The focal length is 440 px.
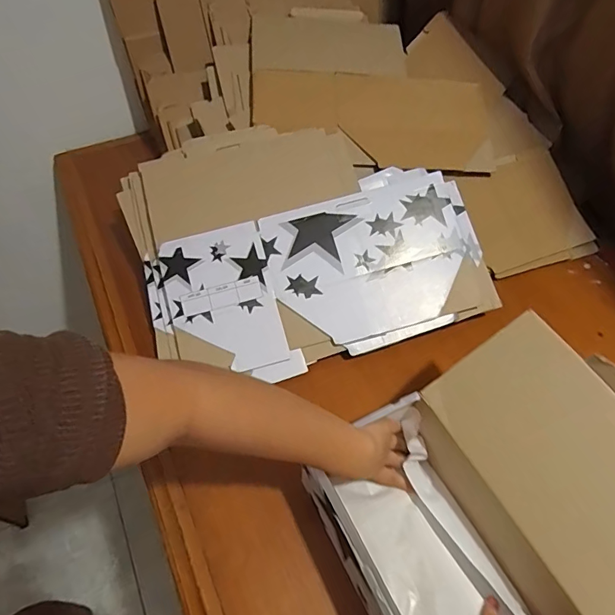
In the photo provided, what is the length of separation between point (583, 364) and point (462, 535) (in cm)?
22.8

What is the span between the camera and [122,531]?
3.858 ft

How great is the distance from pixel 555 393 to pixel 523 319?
0.257 ft

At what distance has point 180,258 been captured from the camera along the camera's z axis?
616mm

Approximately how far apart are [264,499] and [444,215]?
446mm

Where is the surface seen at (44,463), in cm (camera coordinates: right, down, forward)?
(-12.5, 7.4, 21.1)

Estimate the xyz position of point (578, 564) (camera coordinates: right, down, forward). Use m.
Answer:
(0.244, 0.232, 0.401)

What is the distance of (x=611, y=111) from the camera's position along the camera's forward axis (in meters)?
0.717

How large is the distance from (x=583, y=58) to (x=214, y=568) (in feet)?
2.944

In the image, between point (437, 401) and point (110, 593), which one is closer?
point (437, 401)

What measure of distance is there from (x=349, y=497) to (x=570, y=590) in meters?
0.224

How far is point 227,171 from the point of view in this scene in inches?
26.37

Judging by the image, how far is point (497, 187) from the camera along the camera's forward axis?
0.741 m

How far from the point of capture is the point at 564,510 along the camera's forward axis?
1.362 feet

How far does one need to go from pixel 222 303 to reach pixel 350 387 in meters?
0.221

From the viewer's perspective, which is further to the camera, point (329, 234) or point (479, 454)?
point (329, 234)

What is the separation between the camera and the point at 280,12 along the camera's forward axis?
30.71 inches

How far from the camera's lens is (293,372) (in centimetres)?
59.9

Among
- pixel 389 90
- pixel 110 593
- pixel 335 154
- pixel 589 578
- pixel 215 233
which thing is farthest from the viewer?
pixel 110 593

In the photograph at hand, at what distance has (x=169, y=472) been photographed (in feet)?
1.724

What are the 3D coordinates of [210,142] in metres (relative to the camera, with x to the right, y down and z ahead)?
(-0.144, -0.245, 0.659)

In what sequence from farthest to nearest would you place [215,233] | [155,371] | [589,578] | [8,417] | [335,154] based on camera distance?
[335,154] > [215,233] > [589,578] > [155,371] > [8,417]

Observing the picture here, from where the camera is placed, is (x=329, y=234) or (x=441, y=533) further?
(x=329, y=234)
